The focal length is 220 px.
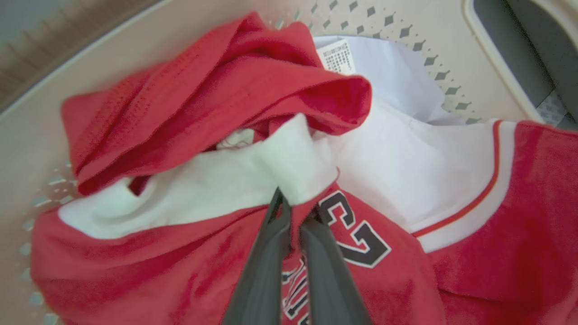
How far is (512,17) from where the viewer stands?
25.6 centimetres

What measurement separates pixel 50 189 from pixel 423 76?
0.247 metres

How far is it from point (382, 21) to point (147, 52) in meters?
0.143

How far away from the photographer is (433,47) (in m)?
0.134

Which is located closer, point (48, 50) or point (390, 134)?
point (48, 50)

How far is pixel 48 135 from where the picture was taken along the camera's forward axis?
0.329 ft

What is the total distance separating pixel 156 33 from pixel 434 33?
0.153m

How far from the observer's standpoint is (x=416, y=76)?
15.5 centimetres

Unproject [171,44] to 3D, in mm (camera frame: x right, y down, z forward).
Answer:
(-61, -67, 112)

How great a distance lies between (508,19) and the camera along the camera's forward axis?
10.25 inches

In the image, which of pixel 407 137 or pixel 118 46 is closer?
pixel 118 46

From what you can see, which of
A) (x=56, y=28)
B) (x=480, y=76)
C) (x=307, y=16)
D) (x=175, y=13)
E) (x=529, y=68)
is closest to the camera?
(x=56, y=28)

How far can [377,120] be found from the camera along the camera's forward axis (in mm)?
143

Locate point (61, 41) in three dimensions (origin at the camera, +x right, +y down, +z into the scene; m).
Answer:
(-0.087, -0.050, 0.078)

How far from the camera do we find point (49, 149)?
10.5cm

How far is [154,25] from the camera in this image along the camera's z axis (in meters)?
0.096

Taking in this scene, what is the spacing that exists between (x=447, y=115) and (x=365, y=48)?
0.078 metres

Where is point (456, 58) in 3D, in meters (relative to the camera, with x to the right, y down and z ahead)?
(0.101, -0.069, 0.129)

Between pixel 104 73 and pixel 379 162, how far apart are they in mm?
152

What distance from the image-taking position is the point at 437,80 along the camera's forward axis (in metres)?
0.146

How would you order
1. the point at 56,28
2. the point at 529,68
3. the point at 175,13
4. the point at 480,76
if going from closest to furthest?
the point at 56,28, the point at 175,13, the point at 480,76, the point at 529,68

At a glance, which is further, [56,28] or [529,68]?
[529,68]

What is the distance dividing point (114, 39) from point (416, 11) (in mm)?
159
